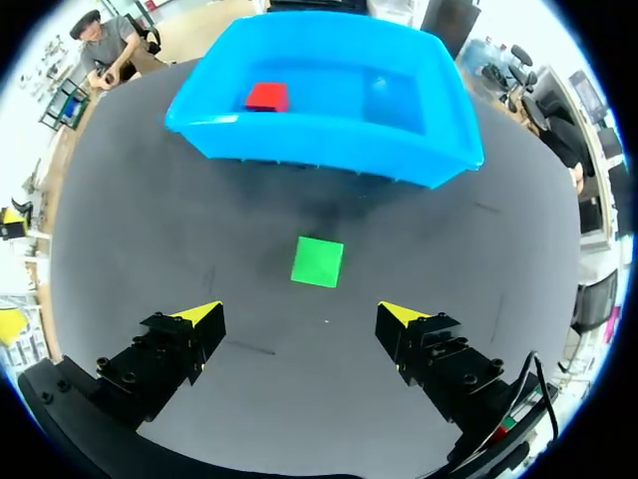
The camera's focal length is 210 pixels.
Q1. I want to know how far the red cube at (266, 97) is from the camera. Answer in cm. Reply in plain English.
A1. Along the camera's viewing axis, the red cube at (266, 97) is 15.2 cm out.

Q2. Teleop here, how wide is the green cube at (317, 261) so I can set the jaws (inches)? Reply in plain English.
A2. The estimated width of the green cube at (317, 261) is 1.2 in.

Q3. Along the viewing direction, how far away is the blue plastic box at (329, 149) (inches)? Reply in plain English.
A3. From the viewpoint of this photo, the blue plastic box at (329, 149) is 5.5 in away.

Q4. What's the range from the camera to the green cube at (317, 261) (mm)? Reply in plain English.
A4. The green cube at (317, 261) is at a depth of 138 mm.

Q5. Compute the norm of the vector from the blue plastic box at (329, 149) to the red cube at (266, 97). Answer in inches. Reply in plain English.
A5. From the blue plastic box at (329, 149) to the red cube at (266, 97) it is 3.1 in.

